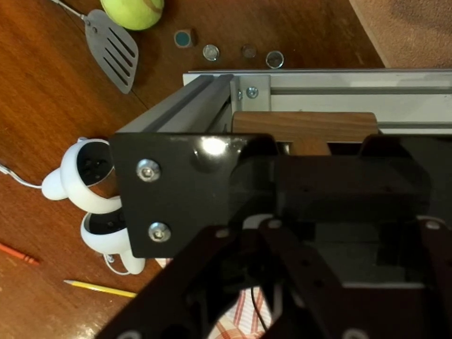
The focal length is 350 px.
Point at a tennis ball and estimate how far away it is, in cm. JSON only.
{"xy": [135, 14], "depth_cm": 35.5}
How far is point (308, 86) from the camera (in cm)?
39.0
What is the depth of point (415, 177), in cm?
14.4
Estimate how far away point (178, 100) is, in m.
0.264
